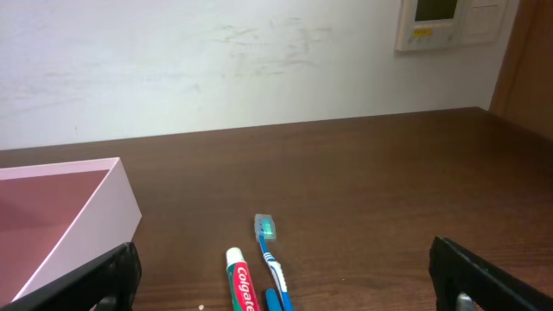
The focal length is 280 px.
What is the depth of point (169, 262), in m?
0.31
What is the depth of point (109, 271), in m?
0.08
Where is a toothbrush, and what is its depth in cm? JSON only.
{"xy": [265, 232], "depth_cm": 32.3}
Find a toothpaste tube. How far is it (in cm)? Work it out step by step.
Location: (243, 292)
Endpoints: (230, 281), (251, 278)
Size in pixels = √((251 - 230)² + (281 - 278)²) = 21 px
Actual size ≈ 1.9 cm
Depth = focal length × actual size / size in pixels = 280 × 1.9 / 21 = 25.3 cm
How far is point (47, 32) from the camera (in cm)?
49.8
